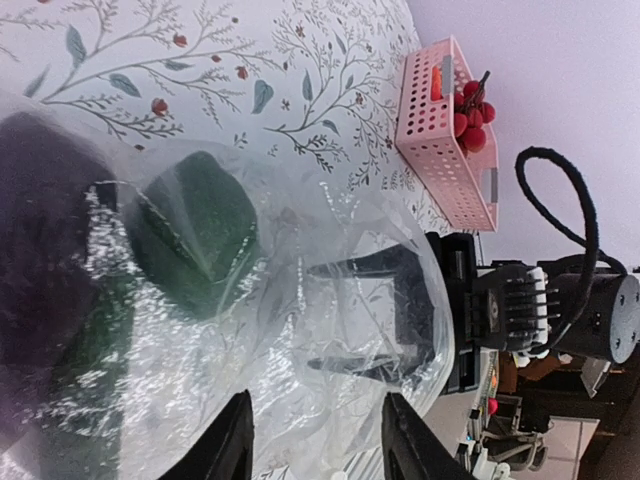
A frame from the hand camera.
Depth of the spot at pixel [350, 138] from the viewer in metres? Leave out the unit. 0.342
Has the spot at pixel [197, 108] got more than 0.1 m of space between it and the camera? Yes
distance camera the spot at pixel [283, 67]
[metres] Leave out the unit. 0.268
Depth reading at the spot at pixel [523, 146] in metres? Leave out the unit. 0.601
